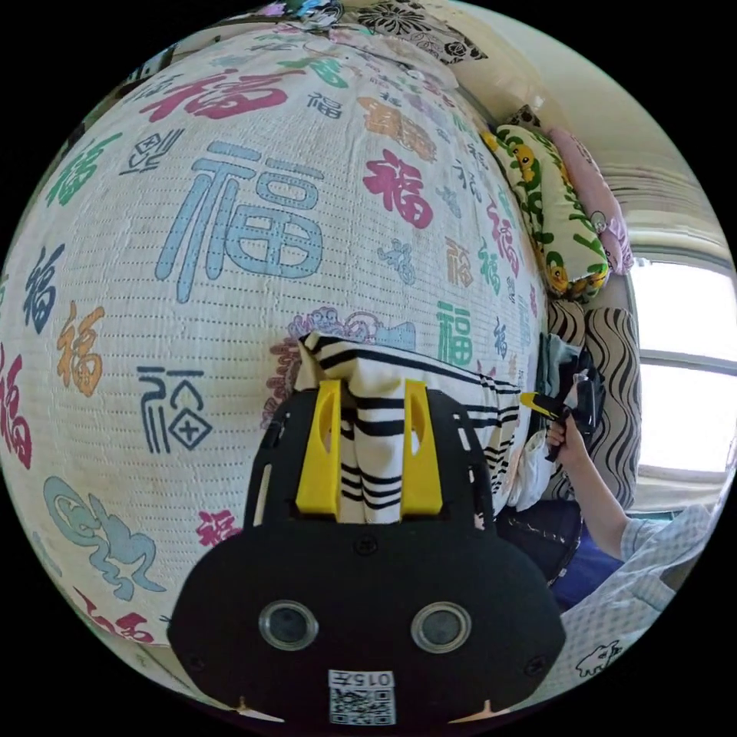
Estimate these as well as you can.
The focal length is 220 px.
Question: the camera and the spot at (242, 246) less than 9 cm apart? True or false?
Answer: False

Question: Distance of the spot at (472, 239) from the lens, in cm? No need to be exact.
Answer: Approximately 31 cm

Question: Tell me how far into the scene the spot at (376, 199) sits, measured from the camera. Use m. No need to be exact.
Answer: Approximately 0.20 m

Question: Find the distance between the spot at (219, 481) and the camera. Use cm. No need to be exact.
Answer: Approximately 13 cm

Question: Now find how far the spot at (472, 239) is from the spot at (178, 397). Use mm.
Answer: Approximately 451 mm

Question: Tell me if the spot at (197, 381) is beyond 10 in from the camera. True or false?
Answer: False

